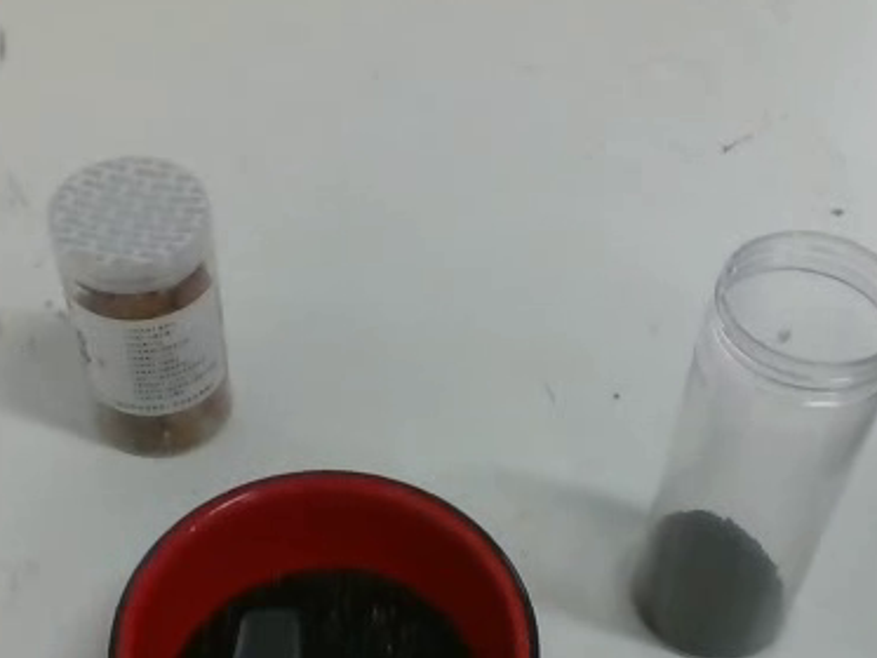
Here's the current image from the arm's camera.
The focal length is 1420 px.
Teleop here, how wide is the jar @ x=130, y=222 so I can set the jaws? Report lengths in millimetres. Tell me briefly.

61 millimeters, roughly.

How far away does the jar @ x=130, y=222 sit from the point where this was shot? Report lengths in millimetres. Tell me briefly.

Roughly 562 millimeters.

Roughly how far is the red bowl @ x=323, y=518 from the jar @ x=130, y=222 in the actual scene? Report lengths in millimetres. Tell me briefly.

roughly 140 millimeters

